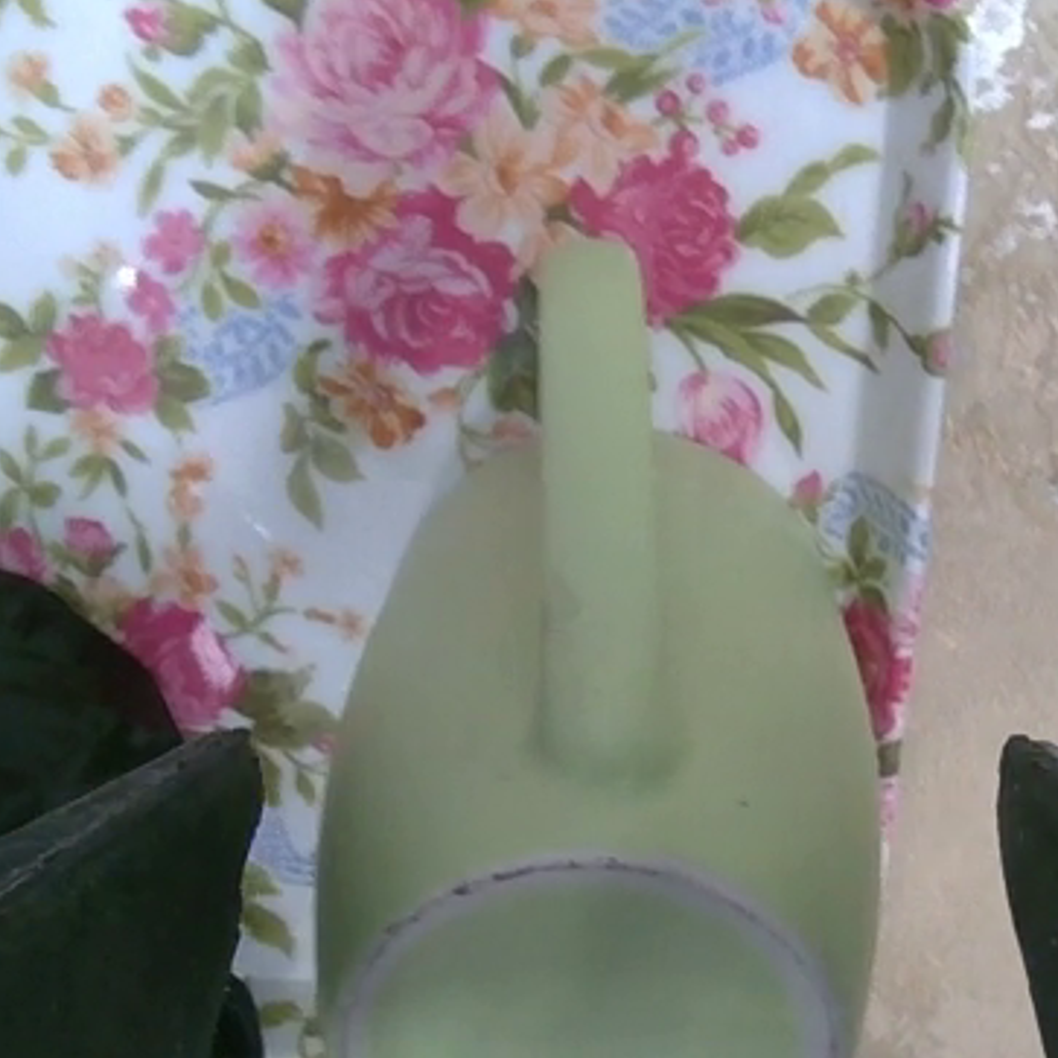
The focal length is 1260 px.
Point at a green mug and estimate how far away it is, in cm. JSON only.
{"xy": [601, 820], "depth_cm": 12.5}
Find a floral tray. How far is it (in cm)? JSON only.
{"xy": [97, 158], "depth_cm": 19.5}
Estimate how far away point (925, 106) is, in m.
0.188
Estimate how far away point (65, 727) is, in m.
0.207
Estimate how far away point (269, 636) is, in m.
0.228
